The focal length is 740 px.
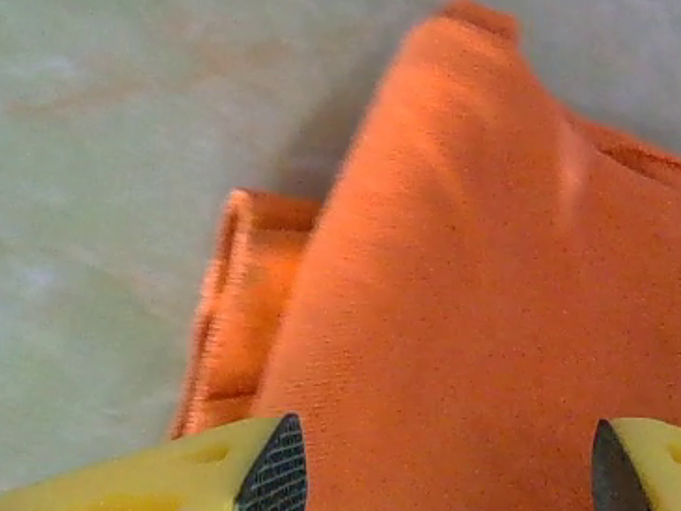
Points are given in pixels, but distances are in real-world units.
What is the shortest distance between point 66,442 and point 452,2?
168 mm

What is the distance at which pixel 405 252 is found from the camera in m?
0.190

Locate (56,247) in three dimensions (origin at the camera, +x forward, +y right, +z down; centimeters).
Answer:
(19.6, -7.0, -0.3)

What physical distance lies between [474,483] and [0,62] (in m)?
0.166

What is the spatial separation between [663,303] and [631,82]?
0.093 meters

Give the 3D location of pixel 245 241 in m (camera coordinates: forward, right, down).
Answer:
(0.195, -0.024, -0.004)

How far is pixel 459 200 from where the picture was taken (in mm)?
194

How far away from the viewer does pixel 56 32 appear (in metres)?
0.192

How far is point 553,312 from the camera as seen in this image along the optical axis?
217 mm

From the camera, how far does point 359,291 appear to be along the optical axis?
18.7 cm

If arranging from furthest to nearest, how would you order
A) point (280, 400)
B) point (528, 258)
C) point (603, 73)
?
point (603, 73), point (528, 258), point (280, 400)

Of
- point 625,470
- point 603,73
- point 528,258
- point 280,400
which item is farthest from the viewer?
point 603,73

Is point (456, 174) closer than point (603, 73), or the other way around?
point (456, 174)

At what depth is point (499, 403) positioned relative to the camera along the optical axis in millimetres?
211

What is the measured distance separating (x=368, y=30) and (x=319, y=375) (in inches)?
4.29

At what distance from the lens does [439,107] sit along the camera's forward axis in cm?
18.9

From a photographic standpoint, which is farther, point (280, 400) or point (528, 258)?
point (528, 258)

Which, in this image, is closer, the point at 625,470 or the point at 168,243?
the point at 625,470

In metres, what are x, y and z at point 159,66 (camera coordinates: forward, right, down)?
(0.203, -0.049, -0.052)

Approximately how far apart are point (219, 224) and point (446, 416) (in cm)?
8.3

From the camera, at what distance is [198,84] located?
0.679ft

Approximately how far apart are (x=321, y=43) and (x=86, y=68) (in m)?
0.067

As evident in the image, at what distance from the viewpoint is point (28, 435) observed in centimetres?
19.6
